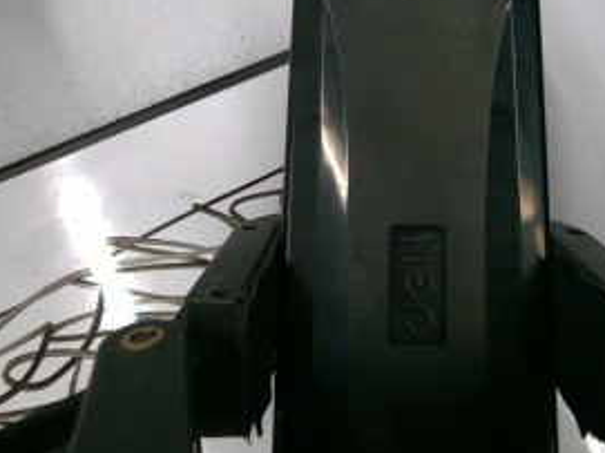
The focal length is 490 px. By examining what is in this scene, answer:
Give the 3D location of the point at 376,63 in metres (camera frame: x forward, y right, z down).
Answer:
(0.081, 0.013, -0.028)

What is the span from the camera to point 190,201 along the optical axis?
121 mm

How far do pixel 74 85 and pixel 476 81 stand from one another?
0.102 m

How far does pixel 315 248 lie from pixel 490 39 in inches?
1.83

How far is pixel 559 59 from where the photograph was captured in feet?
0.408

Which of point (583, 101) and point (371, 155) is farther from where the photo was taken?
point (583, 101)

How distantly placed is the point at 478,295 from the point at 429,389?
0.016 meters

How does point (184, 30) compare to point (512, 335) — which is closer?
point (512, 335)

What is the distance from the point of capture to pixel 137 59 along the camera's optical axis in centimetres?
13.0

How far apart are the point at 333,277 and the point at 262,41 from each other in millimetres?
78

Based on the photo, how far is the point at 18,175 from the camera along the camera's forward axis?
124mm

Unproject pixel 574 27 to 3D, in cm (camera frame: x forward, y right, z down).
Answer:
(12.5, 7.6, -5.5)

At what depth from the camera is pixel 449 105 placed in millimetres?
79

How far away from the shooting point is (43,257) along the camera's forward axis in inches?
4.76

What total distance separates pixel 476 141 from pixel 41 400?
0.109 meters

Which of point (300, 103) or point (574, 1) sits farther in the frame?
point (574, 1)

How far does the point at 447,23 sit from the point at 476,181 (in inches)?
1.11

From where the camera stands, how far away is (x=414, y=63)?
0.080 meters

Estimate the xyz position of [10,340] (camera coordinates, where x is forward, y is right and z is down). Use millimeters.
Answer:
(119, -66, 26)

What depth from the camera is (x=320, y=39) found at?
8.2cm

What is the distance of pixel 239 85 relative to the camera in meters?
0.124
